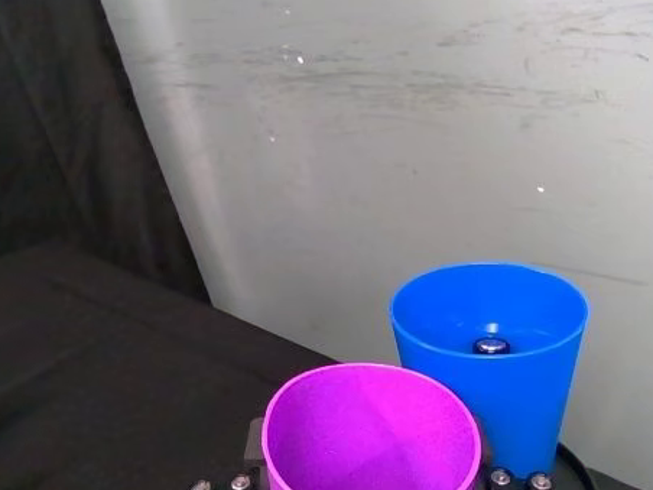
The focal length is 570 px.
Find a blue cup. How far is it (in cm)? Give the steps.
Location: (529, 383)
Endpoints: (396, 341), (571, 382)
Size in the image = sqrt((571 - 396)^2 + (382 - 341)^2) = 180 px
Physical size: about 5.9 cm
Depth = focal length * physical size / size in the image = 570 * 5.9 / 180 = 18.7 cm
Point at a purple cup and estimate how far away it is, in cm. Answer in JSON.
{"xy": [372, 445], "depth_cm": 16.5}
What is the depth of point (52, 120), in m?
0.816
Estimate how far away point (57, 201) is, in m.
0.851
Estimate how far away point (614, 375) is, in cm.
62.6
